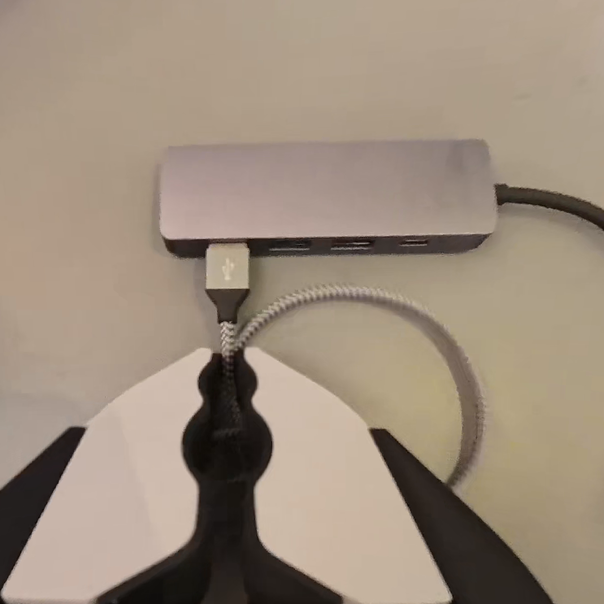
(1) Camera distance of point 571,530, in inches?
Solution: 5.6 inches
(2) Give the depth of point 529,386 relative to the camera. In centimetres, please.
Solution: 15.4 centimetres
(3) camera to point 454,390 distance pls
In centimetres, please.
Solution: 15.1 centimetres
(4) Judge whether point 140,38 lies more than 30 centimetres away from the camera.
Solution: no
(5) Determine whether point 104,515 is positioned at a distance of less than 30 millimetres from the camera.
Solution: no
